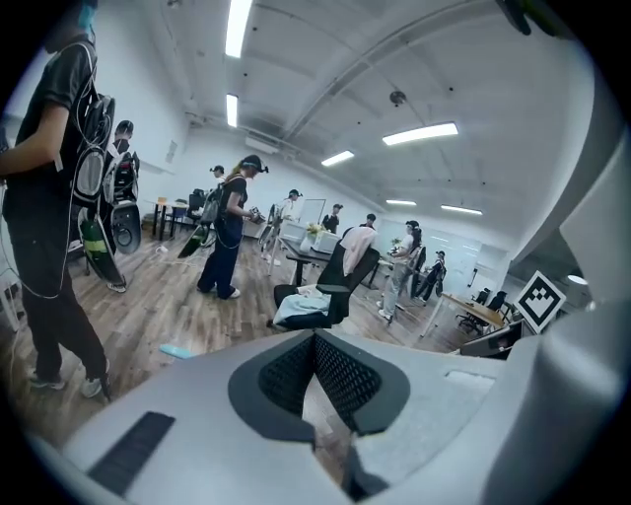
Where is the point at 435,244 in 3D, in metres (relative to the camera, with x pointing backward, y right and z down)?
(-4.379, 4.215, -0.354)

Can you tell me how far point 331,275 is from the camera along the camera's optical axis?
136.7 centimetres

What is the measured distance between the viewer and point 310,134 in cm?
370.5

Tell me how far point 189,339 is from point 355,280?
4.580 ft

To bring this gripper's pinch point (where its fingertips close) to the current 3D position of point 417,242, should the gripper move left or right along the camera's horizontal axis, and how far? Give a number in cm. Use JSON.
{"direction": "right", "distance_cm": 162.5}

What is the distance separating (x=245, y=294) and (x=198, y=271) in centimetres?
81.7

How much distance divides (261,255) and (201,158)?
358.2 cm

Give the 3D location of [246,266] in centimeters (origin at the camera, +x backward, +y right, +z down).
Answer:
(-258.9, -123.5, 23.0)

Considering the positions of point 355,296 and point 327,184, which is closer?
point 355,296

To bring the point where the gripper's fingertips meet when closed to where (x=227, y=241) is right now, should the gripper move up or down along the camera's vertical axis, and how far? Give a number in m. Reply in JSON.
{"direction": "up", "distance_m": 0.183}

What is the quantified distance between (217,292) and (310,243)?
3.956ft

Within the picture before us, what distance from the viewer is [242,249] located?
3.445m

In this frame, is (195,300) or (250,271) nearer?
(195,300)

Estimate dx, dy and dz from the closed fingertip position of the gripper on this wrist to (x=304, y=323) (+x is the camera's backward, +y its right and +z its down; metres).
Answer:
(-0.834, -0.077, 0.407)

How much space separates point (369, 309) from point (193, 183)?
5554mm

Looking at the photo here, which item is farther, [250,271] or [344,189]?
[344,189]

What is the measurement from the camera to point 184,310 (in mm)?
1100

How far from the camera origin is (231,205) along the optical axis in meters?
1.250

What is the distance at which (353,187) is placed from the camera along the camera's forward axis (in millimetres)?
5297

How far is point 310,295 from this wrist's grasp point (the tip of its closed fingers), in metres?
1.096

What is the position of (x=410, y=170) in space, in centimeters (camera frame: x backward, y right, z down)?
(-383.5, 300.5, -263.6)

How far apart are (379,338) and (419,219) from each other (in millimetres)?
5265

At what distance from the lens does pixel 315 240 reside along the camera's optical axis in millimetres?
1852

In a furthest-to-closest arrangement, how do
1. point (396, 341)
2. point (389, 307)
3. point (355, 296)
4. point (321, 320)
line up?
point (355, 296)
point (389, 307)
point (396, 341)
point (321, 320)

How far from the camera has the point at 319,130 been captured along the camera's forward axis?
11.215ft

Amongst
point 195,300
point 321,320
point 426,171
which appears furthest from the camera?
point 426,171

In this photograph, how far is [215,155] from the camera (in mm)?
3503
